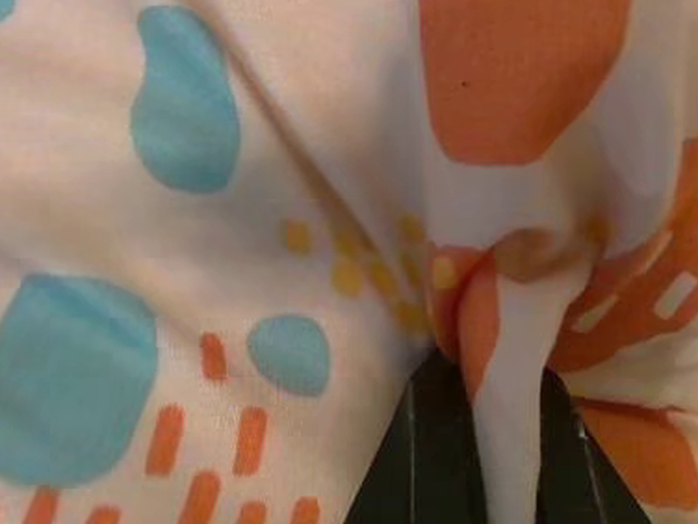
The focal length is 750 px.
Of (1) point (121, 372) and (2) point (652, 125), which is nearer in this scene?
(2) point (652, 125)

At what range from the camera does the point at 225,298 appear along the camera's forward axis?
0.321 ft

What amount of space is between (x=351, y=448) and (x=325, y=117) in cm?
4.2

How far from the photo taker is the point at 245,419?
0.318ft

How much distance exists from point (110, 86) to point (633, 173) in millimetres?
62

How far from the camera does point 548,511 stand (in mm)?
70

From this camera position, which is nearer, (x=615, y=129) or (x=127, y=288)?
(x=615, y=129)

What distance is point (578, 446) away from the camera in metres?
0.076

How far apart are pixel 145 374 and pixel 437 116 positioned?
0.162 ft

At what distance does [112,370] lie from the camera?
0.097 m

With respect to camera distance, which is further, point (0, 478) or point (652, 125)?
point (0, 478)

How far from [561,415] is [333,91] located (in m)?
0.043

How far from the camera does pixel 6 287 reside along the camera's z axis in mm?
99

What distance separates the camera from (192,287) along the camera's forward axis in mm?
97

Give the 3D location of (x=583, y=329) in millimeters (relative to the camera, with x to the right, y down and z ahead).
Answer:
(29, 8, 92)

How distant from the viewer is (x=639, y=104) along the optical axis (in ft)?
0.239

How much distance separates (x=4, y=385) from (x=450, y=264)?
5.8 cm

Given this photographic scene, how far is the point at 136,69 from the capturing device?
0.303 ft

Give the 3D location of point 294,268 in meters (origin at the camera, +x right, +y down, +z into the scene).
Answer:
(-0.007, 0.001, 0.097)

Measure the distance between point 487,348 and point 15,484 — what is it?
0.061 metres

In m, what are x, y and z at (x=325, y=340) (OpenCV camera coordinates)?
(-0.003, 0.010, 0.098)
